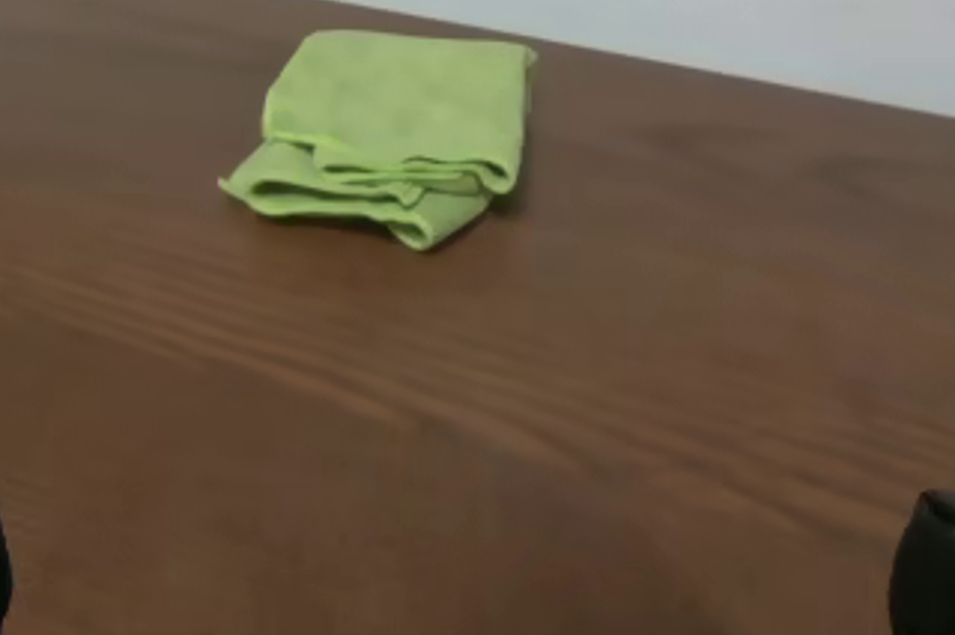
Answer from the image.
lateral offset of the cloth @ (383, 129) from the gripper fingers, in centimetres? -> left 2.6 centimeters
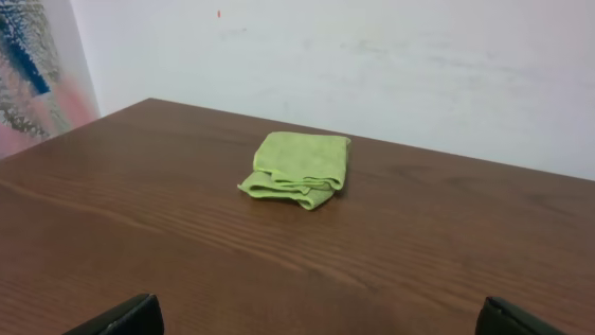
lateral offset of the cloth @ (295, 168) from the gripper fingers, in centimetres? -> left 2.6 centimeters
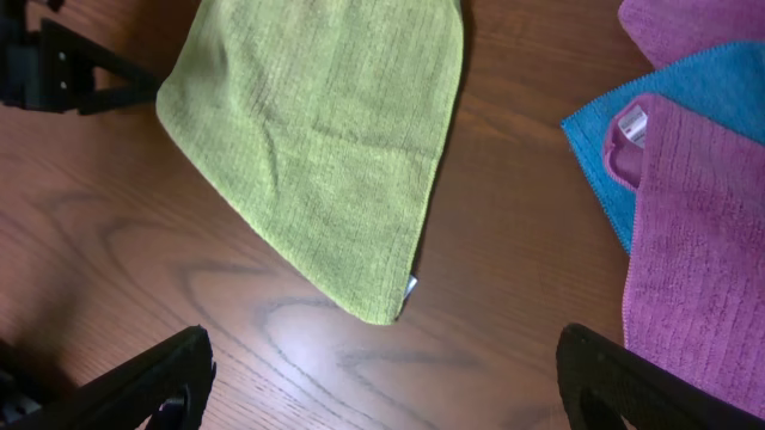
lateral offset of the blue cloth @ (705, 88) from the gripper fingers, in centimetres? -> right 23.0 centimeters
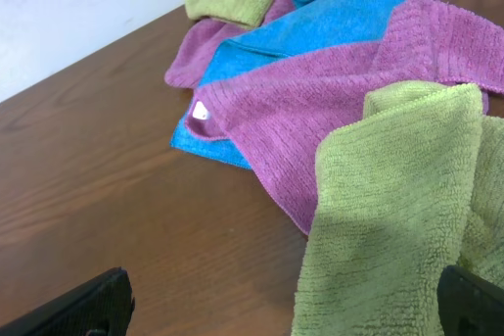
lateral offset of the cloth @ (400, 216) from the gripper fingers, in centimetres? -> right 6.5 centimeters
